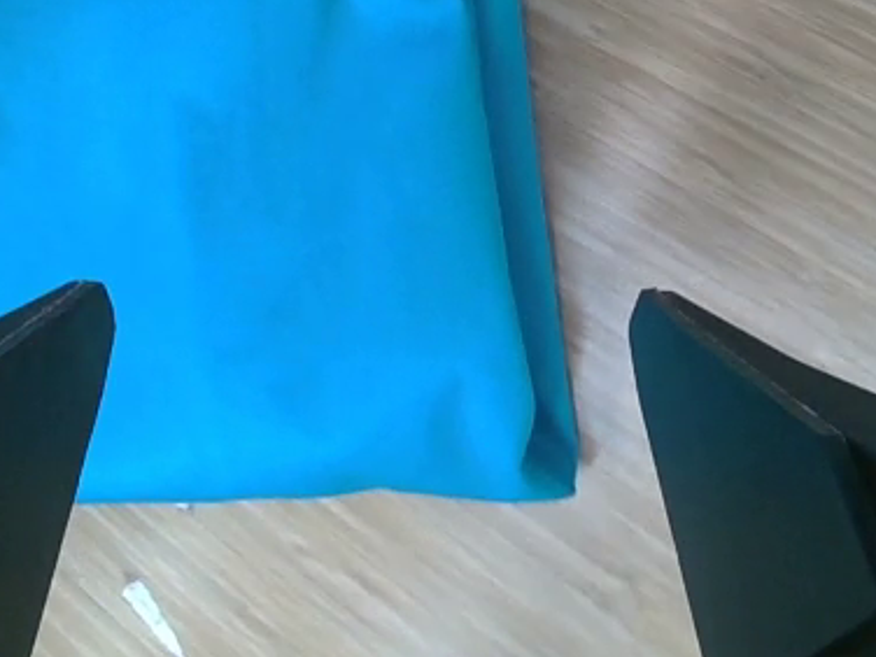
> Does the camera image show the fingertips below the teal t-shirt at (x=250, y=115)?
Yes.
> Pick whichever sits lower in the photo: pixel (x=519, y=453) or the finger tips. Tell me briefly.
Pixel (x=519, y=453) is lower in the photo.
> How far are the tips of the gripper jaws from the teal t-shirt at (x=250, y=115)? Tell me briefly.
I estimate 133 mm.
